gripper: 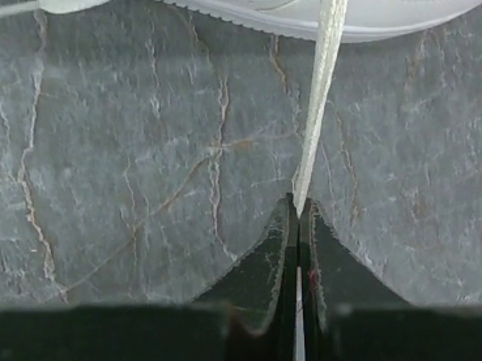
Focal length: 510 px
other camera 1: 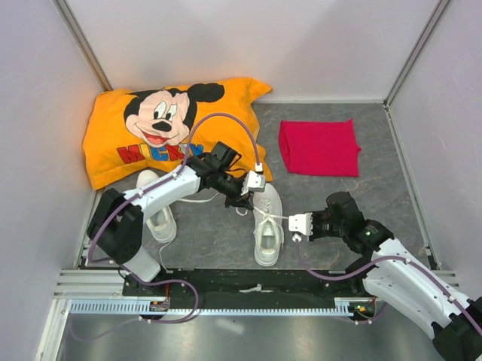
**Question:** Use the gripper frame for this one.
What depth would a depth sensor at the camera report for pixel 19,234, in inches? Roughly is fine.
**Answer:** 8 inches

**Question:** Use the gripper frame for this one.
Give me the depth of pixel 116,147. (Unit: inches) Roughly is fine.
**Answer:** 8 inches

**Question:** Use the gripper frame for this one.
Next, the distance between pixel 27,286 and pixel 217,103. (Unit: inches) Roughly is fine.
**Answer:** 4 inches

